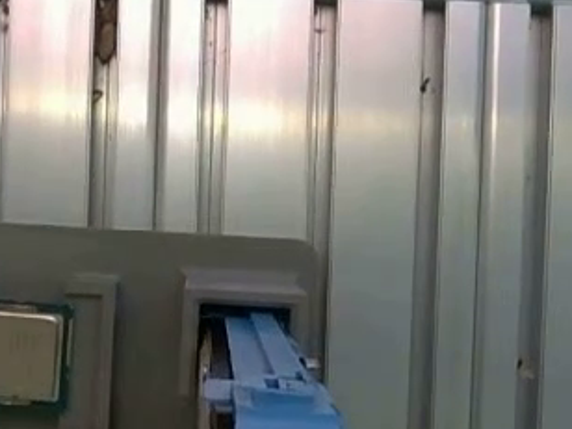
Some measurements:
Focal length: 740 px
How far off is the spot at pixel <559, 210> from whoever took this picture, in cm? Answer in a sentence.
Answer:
Relative to the camera, the spot at pixel <559, 210> sits at a depth of 28.2 cm.
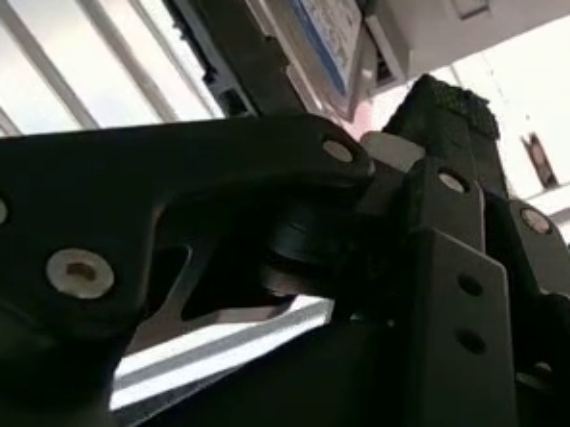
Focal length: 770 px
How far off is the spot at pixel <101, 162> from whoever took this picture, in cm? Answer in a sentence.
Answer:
Relative to the camera, the spot at pixel <101, 162> sits at a depth of 9.4 cm.
